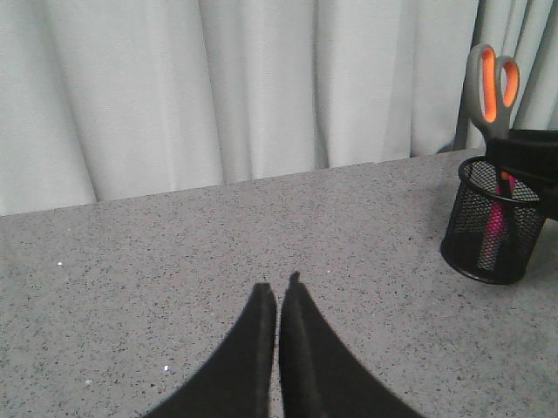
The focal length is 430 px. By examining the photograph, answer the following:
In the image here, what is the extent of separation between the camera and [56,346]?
13.85 inches

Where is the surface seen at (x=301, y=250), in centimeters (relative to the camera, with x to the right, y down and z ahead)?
(2.3, 6.3, 45.8)

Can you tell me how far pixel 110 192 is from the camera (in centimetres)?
55.9

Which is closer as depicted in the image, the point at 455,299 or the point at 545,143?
the point at 545,143

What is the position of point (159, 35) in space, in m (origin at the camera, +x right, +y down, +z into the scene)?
(-0.120, -0.157, 0.434)

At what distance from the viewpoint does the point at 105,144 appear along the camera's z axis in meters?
0.527

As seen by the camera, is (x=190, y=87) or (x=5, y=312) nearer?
(x=5, y=312)

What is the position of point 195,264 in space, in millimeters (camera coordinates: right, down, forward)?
(-85, 74, 437)

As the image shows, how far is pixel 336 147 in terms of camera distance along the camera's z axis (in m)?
0.610

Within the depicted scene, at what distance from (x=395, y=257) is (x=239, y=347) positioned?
395 mm

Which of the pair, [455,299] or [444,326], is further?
[455,299]

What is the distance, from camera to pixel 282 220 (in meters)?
0.503

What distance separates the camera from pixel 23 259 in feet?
1.442

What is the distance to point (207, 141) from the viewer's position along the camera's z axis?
20.88 inches

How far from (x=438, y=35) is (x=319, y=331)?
591mm

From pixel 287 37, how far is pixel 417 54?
20.7 cm

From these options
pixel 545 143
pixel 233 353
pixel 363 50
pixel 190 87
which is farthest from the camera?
pixel 363 50

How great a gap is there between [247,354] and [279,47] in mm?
466

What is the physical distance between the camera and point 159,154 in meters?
0.528

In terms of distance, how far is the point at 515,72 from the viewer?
0.367 m

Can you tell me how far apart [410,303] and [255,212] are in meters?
0.206

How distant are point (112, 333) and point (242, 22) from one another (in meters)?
0.347

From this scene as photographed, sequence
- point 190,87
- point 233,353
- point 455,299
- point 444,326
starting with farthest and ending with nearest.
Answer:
point 190,87 > point 455,299 > point 444,326 > point 233,353
